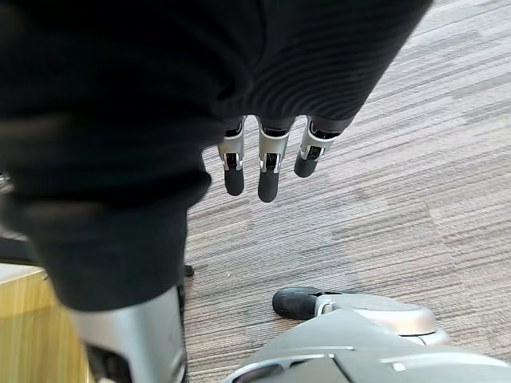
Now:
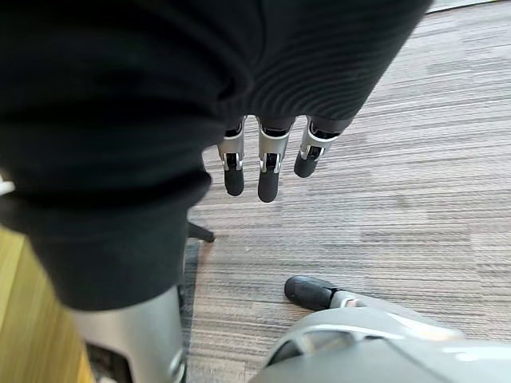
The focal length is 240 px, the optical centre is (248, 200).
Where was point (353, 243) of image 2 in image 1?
[327, 244]
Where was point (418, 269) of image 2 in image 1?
[392, 254]
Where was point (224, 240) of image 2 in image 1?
[204, 271]
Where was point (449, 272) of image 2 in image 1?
[419, 251]
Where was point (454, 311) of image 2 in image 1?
[434, 286]
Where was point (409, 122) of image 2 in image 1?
hidden
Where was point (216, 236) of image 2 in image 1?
[195, 269]
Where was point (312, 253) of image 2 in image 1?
[291, 262]
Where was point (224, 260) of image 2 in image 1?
[208, 291]
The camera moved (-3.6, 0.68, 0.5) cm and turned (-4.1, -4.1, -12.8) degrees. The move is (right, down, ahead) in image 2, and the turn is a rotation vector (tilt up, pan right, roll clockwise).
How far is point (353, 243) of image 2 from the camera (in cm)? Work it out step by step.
Same point in image 1: (327, 244)
Lens distortion: small
Without the rotation = (327, 244) rotated by (4.1, 4.1, 12.8) degrees = (335, 246)
Disparity in x = 335 − 353 = -18 px
Pixels from centre = 335 − 248 = 87 px
Depth = (focal length × move right − pixels from centre × move ahead) / disparity = (240 × (-3.6) − 87 × 0.5) / (-18) = (-864 − 43.5) / (-18) = -907.5 / (-18) = 50.4 cm
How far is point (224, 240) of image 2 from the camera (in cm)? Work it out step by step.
Same point in image 1: (204, 271)
Lens distortion: small
Without the rotation = (204, 271) rotated by (4.1, 4.1, 12.8) degrees = (210, 243)
Disparity in x = 210 − 224 = -14 px
Pixels from centre = 210 − 248 = -38 px
Depth = (focal length × move right − pixels from centre × move ahead) / disparity = (240 × (-3.6) − (-38) × 0.5) / (-14) = (-864 − (-19)) / (-14) = -845 / (-14) = 60.4 cm
